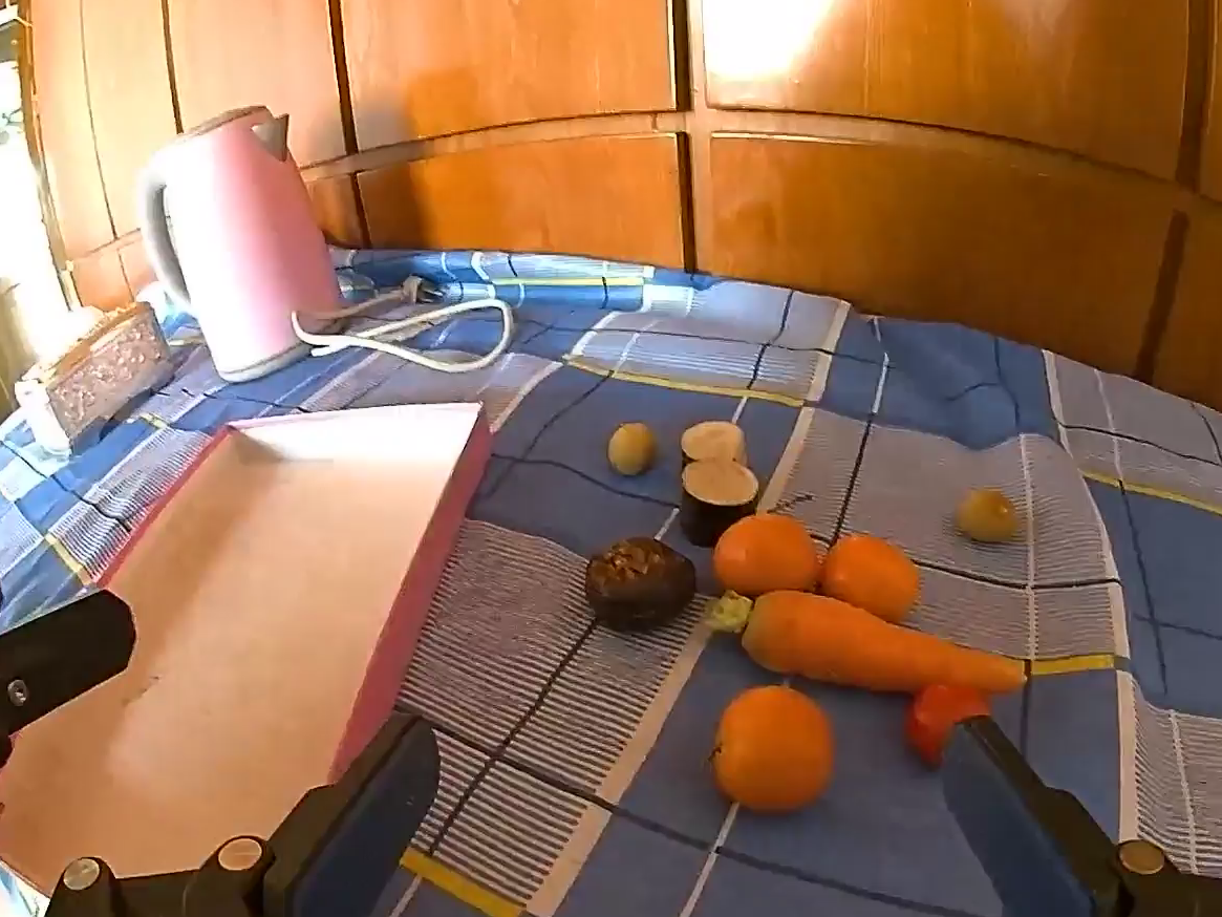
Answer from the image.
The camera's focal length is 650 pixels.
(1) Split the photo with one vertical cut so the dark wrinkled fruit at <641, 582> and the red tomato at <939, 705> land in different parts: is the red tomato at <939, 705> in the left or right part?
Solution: right
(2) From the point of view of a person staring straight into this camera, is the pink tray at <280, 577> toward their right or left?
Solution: right
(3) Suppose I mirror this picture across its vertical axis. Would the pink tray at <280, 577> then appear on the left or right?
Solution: right
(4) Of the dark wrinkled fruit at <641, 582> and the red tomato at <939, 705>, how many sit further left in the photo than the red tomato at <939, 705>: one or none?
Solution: one
